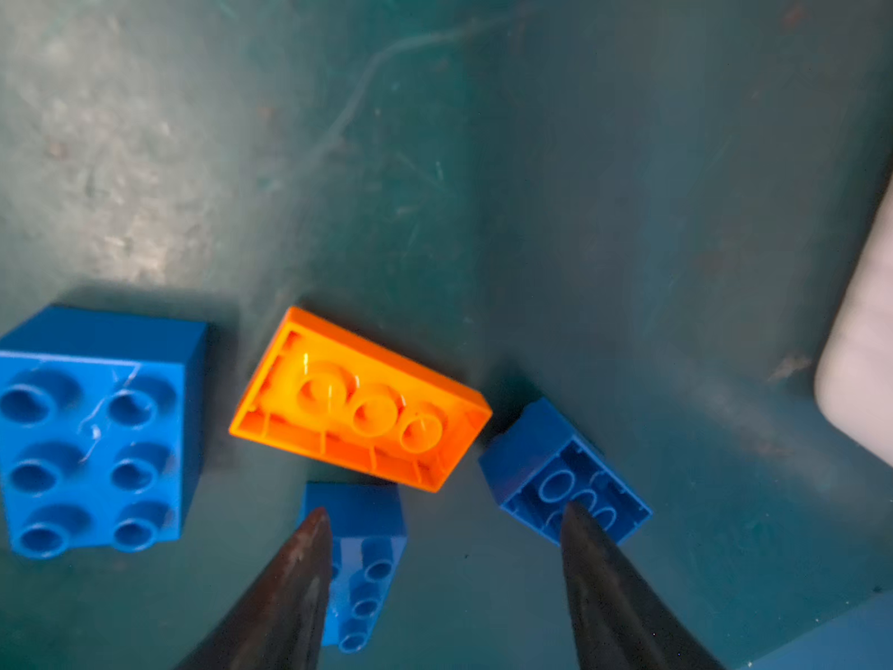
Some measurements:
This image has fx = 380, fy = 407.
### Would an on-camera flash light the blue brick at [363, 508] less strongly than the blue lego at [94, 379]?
yes

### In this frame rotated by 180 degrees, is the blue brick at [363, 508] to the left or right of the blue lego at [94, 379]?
left

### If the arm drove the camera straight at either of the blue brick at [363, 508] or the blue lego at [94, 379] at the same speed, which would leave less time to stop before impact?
the blue lego

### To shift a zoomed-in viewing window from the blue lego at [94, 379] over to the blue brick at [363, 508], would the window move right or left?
right

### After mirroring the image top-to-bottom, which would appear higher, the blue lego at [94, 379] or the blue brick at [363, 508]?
the blue brick

